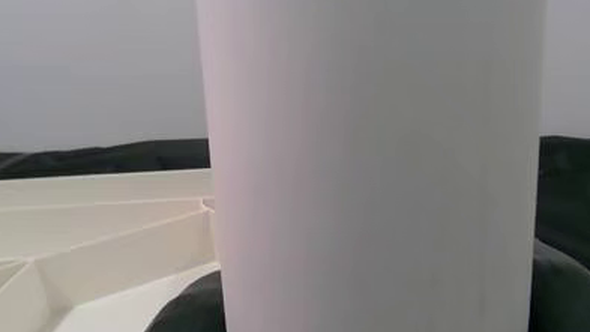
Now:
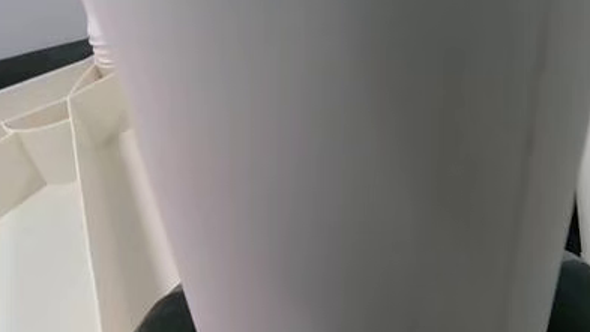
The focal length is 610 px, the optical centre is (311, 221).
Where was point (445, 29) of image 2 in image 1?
out of view
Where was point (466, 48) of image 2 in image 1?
out of view
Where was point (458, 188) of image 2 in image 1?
out of view
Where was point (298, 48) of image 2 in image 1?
out of view
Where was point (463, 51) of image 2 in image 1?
out of view
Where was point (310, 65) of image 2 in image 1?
out of view
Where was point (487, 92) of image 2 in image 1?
out of view
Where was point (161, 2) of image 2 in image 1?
out of view
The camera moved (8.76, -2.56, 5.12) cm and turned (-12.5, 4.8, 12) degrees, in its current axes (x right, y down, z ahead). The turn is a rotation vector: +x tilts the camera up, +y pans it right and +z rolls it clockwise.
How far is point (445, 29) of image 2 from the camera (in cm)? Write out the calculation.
In image 1: out of view, so can't triangulate
Estimated depth ≈ 4.7 cm
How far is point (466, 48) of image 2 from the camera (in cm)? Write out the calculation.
In image 1: out of view, so can't triangulate
Estimated depth ≈ 4.8 cm
